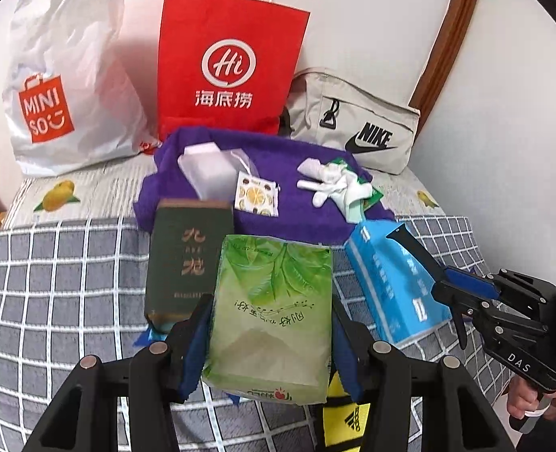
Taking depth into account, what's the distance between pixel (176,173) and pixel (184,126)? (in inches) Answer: approximately 5.2 in
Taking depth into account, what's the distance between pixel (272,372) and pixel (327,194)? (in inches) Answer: approximately 12.9 in
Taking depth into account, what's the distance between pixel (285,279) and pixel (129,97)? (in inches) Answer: approximately 14.7 in
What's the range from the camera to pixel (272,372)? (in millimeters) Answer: approximately 84 mm
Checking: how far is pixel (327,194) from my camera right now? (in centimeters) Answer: approximately 38.4 cm
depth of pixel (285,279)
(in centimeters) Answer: approximately 10.8 cm
